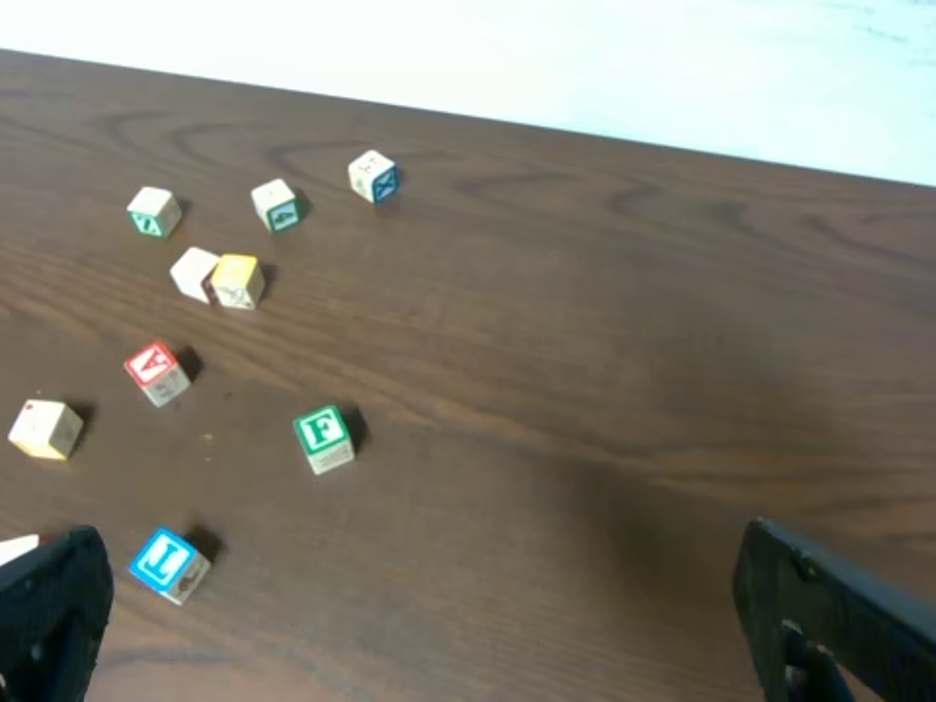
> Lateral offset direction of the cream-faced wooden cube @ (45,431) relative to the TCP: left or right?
Left.
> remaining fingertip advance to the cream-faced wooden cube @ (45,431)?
291mm.
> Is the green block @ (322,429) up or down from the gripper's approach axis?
Down.
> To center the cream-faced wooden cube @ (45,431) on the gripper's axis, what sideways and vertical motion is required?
Left: 248mm / down: 157mm.
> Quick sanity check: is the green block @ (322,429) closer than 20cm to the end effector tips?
No.
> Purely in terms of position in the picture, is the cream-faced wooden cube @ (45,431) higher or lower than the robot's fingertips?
Higher.
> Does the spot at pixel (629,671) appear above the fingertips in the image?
No.
